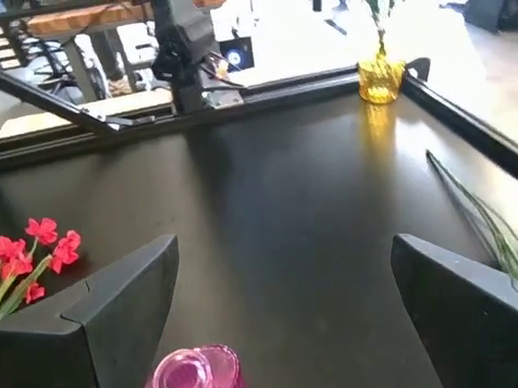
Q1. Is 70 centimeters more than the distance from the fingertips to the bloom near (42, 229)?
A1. Yes

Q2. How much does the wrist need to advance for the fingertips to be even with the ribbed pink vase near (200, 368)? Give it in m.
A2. That'd be 0.06 meters.

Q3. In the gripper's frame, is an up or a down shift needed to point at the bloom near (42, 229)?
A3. In the gripper's frame, pointing straight at the bloom near (42, 229) requires the gripper to move down.

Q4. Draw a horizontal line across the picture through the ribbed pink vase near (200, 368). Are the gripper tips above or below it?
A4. In the picture, the gripper tips are above the ribbed pink vase near (200, 368).

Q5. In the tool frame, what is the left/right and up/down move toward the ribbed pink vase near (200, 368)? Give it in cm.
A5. Move 5 centimeters to the left and 12 centimeters down.

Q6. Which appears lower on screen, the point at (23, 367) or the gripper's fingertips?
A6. In the photo, the point at (23, 367) appears lower than the gripper's fingertips.

